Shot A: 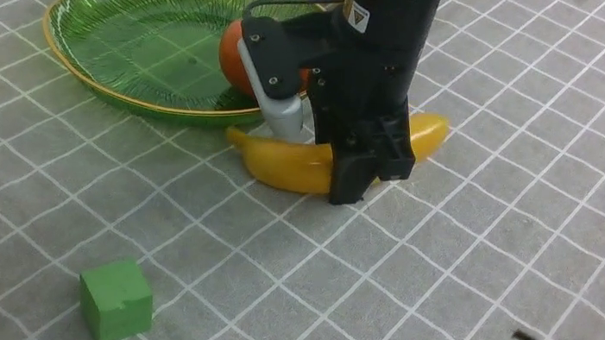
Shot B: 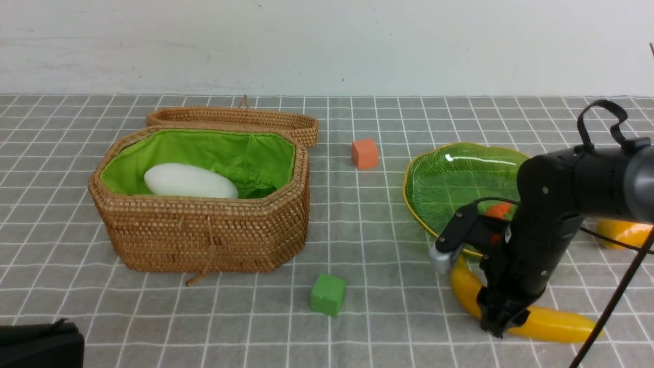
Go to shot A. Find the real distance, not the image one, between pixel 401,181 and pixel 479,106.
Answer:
Around 13.6 centimeters
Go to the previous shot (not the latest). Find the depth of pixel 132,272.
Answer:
Around 46.7 centimeters
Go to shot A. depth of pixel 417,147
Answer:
Around 60.6 centimeters
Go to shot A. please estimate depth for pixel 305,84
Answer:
Around 52.8 centimeters
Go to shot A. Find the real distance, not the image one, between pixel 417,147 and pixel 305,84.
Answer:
Around 12.3 centimeters
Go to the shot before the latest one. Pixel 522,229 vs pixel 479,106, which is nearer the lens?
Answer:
Pixel 522,229
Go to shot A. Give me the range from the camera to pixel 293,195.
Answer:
Around 58.8 centimeters
